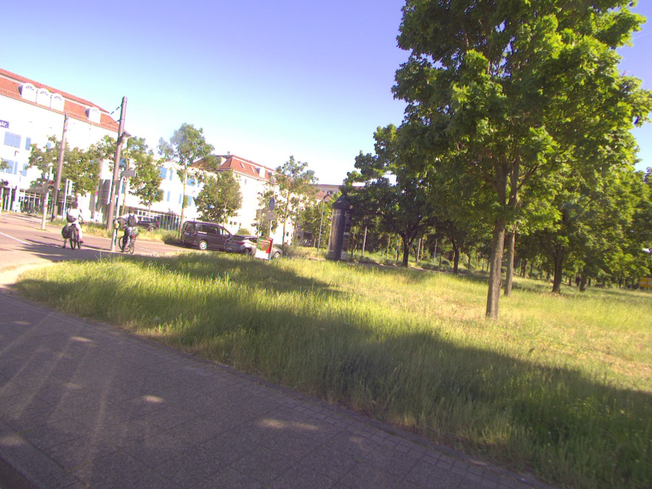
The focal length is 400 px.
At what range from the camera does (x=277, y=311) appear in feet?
20.6

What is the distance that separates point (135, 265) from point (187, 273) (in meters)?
1.89

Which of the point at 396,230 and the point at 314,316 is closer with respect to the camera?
the point at 314,316

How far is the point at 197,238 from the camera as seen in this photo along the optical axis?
1052 inches

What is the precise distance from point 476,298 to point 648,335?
5041mm

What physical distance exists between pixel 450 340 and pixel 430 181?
24727mm

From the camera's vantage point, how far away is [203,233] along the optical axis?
2718cm

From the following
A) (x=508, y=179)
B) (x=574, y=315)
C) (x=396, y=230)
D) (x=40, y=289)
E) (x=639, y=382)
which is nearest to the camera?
(x=639, y=382)

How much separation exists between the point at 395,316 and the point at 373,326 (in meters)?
1.63

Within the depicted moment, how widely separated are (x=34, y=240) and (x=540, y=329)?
1976 cm

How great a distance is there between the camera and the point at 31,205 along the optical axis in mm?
60894

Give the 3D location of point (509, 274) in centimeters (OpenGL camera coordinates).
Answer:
(820, -129, -1752)

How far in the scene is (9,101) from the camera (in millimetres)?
52584

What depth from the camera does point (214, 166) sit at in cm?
3105

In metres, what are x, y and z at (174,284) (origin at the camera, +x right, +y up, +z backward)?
(-2.74, -0.70, -7.42)

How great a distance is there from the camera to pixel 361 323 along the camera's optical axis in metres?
6.24

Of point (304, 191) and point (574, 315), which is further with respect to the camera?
point (304, 191)

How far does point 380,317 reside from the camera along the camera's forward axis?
6637 millimetres

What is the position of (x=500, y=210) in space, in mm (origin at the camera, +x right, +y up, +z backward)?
(3616, 672, -8190)

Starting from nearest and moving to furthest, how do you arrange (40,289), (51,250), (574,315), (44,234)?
(40,289) → (574,315) → (51,250) → (44,234)

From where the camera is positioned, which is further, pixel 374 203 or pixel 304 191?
pixel 304 191

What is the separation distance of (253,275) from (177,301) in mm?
6237

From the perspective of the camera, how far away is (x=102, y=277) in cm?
772
